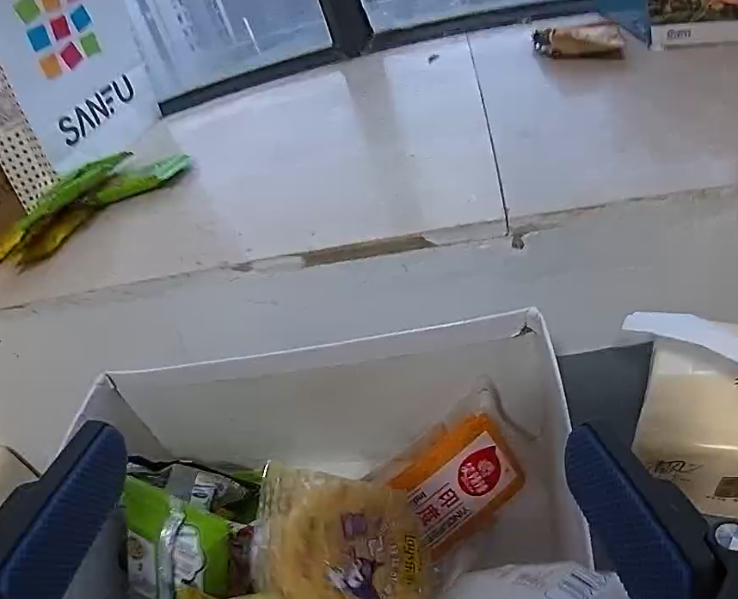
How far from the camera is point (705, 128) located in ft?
1.122

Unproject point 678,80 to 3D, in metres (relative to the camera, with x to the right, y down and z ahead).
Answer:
(0.304, -0.207, 0.418)

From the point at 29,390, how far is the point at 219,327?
0.327 metres

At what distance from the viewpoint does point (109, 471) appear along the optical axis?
9.6 centimetres

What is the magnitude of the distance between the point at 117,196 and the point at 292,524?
475mm

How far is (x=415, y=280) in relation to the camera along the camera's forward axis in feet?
1.160

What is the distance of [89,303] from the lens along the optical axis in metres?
0.423

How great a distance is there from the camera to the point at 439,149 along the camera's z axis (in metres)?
0.429

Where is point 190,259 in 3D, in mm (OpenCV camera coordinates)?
(-141, -31, 402)

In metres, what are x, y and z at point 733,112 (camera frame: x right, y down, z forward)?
(0.310, -0.152, 0.348)

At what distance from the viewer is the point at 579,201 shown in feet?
1.042

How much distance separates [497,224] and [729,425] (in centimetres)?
18.7

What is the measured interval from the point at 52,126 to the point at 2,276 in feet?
0.779

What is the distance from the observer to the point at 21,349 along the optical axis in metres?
0.486

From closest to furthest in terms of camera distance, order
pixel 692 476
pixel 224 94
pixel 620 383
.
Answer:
1. pixel 692 476
2. pixel 620 383
3. pixel 224 94

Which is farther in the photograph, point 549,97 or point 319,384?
point 549,97

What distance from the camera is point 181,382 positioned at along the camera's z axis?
1.064ft

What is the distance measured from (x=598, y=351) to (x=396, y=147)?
9.57 inches

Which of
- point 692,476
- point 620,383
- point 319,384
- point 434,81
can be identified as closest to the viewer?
point 692,476

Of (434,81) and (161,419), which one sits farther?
(434,81)

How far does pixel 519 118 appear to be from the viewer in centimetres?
43.4

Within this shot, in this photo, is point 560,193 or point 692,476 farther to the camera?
point 560,193

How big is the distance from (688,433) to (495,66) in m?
0.475
